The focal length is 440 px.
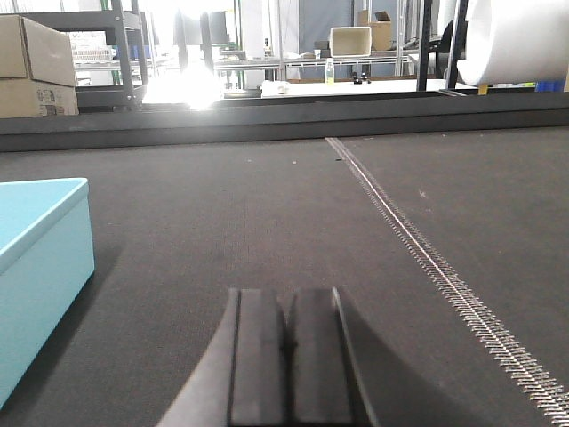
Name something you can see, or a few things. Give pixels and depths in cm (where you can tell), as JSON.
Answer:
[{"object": "blue bin", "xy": [36, 266], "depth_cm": 34.6}, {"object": "bottle", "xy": [329, 71]}]

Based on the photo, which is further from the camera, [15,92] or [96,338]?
[15,92]

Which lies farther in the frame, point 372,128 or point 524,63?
point 524,63

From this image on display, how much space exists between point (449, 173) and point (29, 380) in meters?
0.660

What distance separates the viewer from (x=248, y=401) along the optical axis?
74mm

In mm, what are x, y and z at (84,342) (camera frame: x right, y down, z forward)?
(-160, 114, 352)

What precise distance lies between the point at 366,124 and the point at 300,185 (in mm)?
396

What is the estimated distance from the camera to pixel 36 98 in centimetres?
100.4

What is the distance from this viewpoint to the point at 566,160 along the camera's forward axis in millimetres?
801

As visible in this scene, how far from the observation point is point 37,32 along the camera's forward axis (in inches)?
39.58

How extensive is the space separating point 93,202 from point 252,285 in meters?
0.364

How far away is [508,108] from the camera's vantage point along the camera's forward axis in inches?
41.52

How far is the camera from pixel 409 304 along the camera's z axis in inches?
15.54

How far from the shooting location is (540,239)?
1.669 feet

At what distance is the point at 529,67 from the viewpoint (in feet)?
4.918

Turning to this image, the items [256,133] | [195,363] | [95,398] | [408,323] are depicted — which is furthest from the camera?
[256,133]

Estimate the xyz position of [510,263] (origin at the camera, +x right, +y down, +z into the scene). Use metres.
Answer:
(0.234, 0.067, 0.459)

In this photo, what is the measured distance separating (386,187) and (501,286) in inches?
11.87
